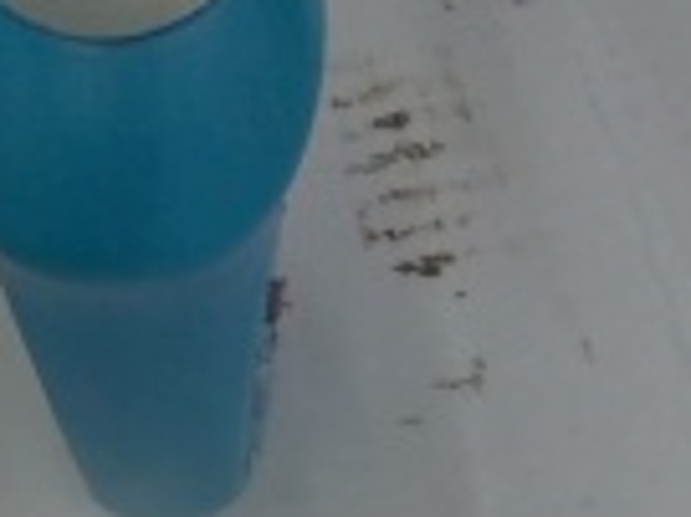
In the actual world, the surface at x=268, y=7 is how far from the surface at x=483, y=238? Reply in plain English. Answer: Close to 18.9cm.
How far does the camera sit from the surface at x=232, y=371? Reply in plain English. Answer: About 18.6cm.
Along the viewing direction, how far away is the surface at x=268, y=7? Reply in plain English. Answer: It's 13.1cm away.
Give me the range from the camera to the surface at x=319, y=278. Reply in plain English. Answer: Approximately 30.1cm.
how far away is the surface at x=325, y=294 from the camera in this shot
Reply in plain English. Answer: 30.0cm or so.
